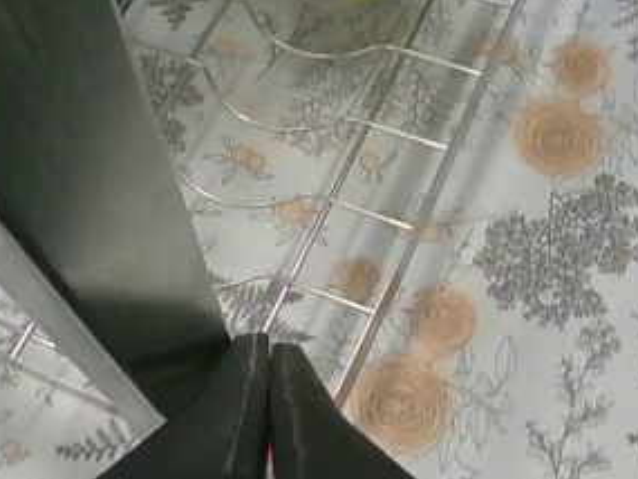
the surface at column 565, row 404 or the surface at column 285, row 5 in front = the surface at column 565, row 404
the surface at column 332, row 249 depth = 39 cm
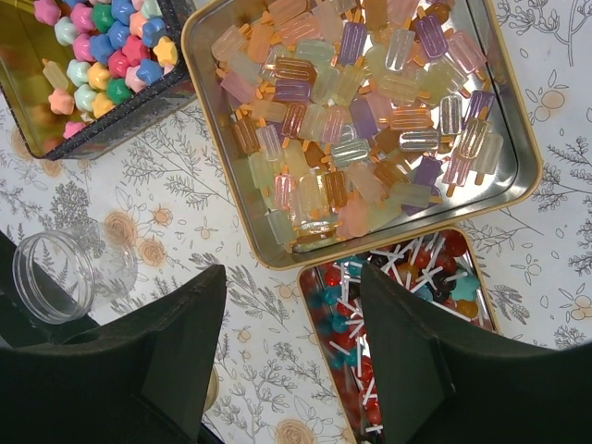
the surface at column 322, row 96 or the surface at column 176, row 171 in front = the surface at column 322, row 96
the surface at column 237, row 18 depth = 26 cm
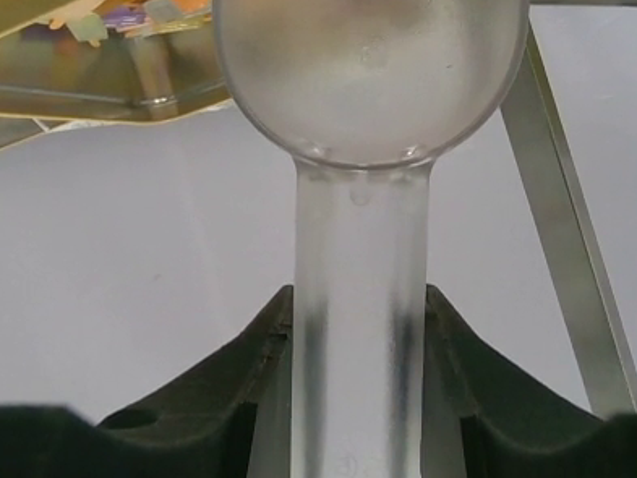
the surface at column 491, row 277 or the surface at column 435, row 394 in front = the surface at column 435, row 394
the surface at column 333, row 326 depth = 11 cm
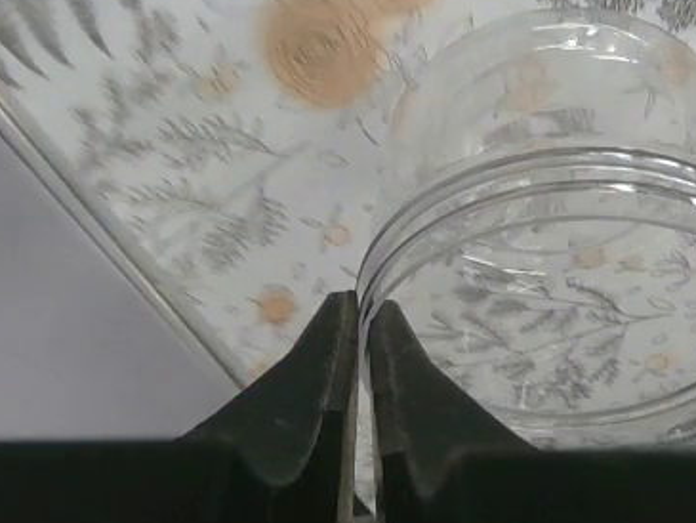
the surface at column 21, row 371 or the surface at column 279, row 424 in front = the surface at column 279, row 424
the surface at column 283, row 31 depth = 27 cm
